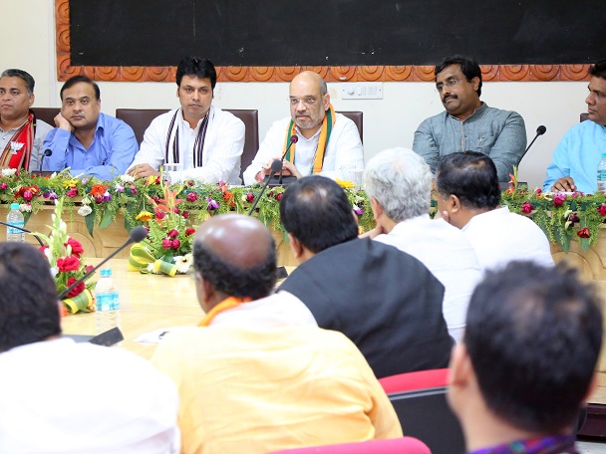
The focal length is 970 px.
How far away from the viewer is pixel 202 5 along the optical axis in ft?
20.7

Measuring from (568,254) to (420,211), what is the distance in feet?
4.29

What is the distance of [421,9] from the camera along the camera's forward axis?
5930mm

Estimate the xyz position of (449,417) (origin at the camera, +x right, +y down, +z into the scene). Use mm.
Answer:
(308, 402, 2043)

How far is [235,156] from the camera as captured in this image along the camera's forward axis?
5410 millimetres

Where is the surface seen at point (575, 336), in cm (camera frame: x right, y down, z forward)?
(28, 11, 100)

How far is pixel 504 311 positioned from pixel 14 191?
366 centimetres

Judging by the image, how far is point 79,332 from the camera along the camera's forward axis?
2.56m

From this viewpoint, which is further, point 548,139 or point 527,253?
point 548,139

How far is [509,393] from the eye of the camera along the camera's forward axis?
1.02m

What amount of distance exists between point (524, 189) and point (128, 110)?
106 inches

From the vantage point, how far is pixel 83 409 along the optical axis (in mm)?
1434

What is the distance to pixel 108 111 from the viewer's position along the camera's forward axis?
21.4ft

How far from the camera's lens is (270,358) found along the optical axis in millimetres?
1656

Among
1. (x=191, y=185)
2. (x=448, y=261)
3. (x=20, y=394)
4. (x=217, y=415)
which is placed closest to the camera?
(x=20, y=394)

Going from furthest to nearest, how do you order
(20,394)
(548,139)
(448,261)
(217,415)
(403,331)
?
1. (548,139)
2. (448,261)
3. (403,331)
4. (217,415)
5. (20,394)

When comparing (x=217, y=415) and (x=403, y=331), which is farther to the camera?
(x=403, y=331)

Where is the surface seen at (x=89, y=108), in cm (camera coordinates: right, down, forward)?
(-121, -67, 548)

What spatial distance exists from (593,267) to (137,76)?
3626 millimetres

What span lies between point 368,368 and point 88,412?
55cm

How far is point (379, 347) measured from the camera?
2.17 meters

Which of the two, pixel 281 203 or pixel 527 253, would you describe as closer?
pixel 281 203

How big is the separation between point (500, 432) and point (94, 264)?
106 inches
